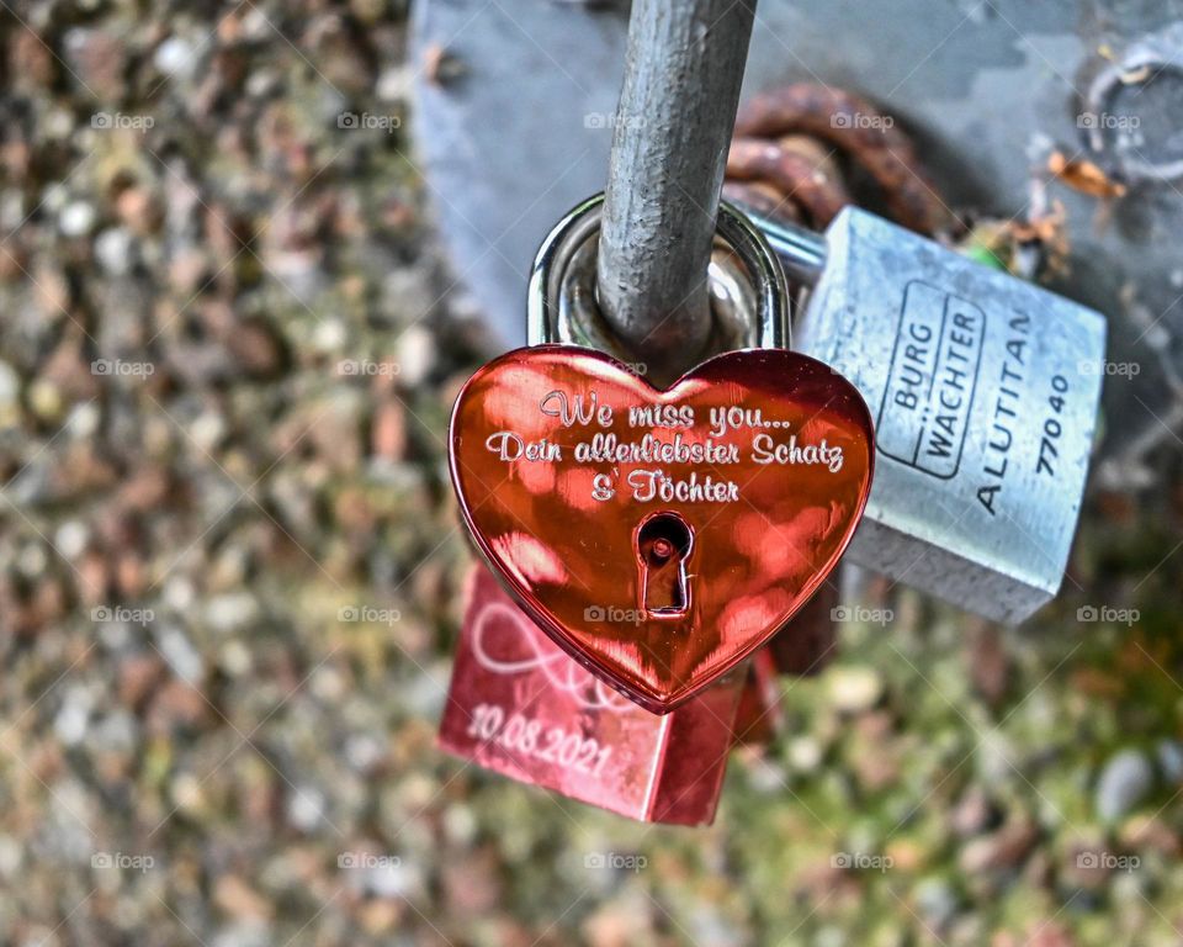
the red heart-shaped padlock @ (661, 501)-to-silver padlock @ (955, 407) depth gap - 0.04 metres
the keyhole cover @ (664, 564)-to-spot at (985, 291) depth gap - 0.04 metres
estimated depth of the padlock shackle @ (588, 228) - 0.24 metres
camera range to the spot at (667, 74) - 0.20 metres
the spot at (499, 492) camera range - 0.23 metres
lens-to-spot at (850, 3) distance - 0.35 metres
